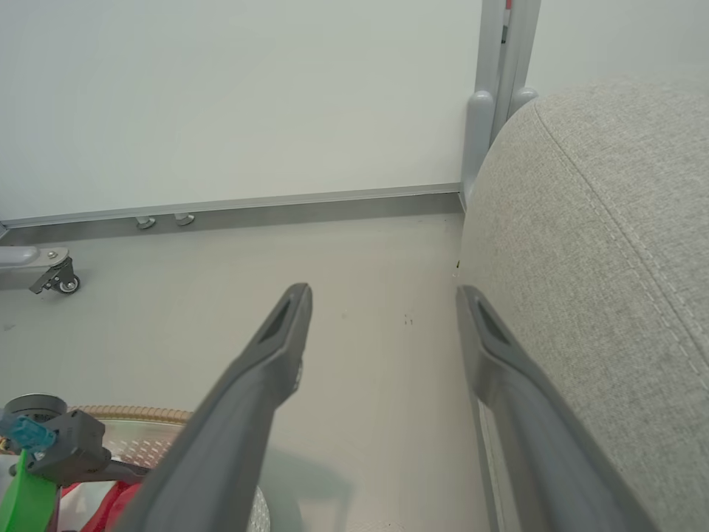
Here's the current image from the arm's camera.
Between the spot at pixel [104, 259] and the spot at pixel [470, 502], how far is it, in cm? Just the number.
73.5

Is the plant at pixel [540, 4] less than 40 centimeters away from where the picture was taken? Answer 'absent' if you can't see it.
absent

Find the wheeled metal frame leg and give the pixel. Answer 'absent' if you can't see it.
[9, 259]

Camera distance of the spot at pixel [63, 96], in cm? Just the number.
54.1

does the seat at pixel [674, 259] exceed 6 centimeters in distance from the camera
Answer 'absent' if you can't see it.
Yep

